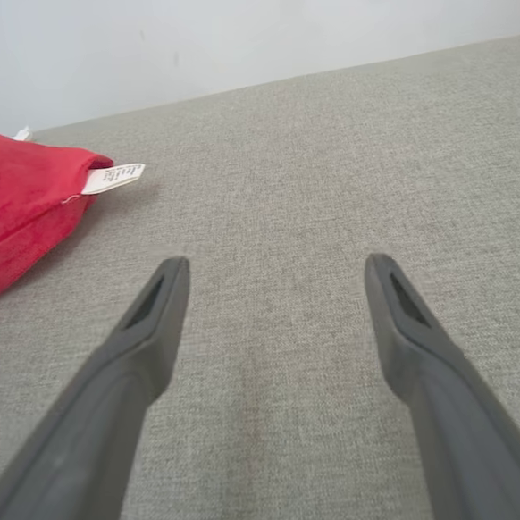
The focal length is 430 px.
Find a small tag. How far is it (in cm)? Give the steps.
Location: (119, 175)
Edges: (86, 183), (141, 174)
Apparent size = sqrt((141 - 86)^2 + (183 - 174)^2) = 56 px
Real size ≈ 3.2 cm
Distance from the camera = focal length * real size / apparent size = 430 * 3.2 / 56 = 24.6 cm
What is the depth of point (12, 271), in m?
0.208
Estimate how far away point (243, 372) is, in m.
0.163
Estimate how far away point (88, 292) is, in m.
0.207
